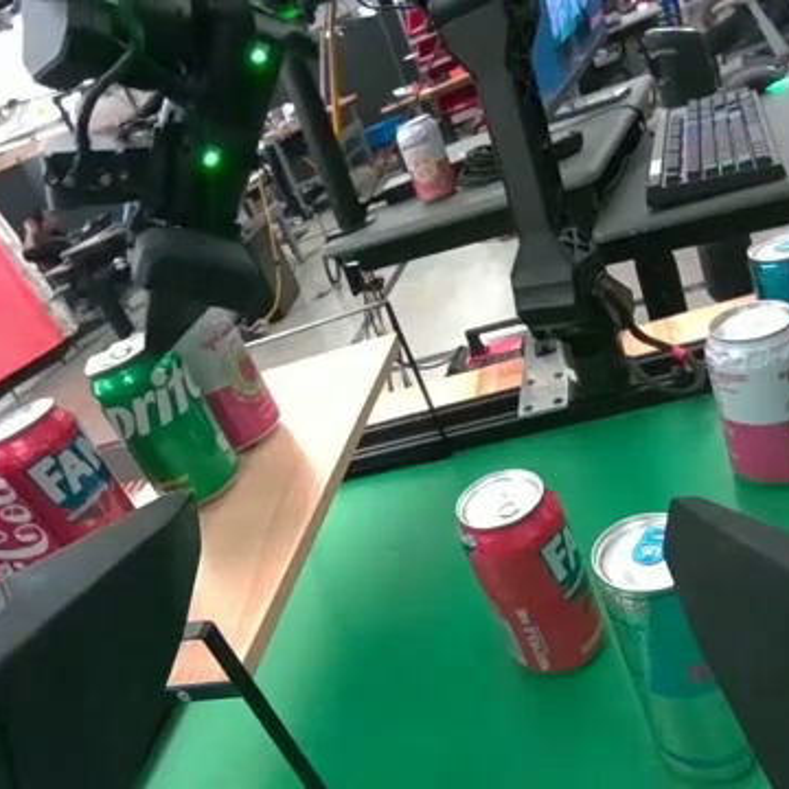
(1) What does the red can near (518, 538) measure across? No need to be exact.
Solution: 0.06 m.
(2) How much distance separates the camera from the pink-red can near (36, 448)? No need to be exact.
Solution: 0.43 m.
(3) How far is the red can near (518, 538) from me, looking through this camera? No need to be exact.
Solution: 0.41 m.
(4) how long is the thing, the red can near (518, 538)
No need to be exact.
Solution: 0.13 m.
